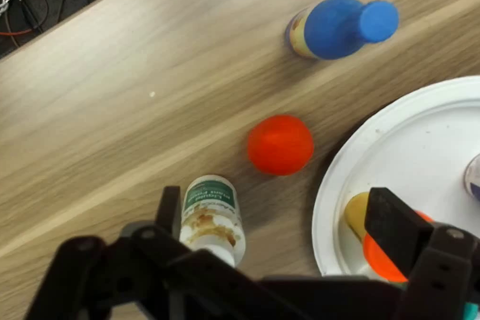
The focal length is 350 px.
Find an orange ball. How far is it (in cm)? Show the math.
Position in the image: (281, 144)
Edges: (247, 145), (313, 145)
Size in the image = 313 - 247 = 66 px
Physical size ≈ 4.4 cm
Depth = focal length × physical size / size in the image = 350 × 4.4 / 66 = 23.3 cm
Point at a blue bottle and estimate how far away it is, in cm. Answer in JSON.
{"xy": [334, 27], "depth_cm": 17.0}
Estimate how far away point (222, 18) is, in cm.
24.6
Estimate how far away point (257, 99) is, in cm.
26.1
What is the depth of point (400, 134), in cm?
26.0
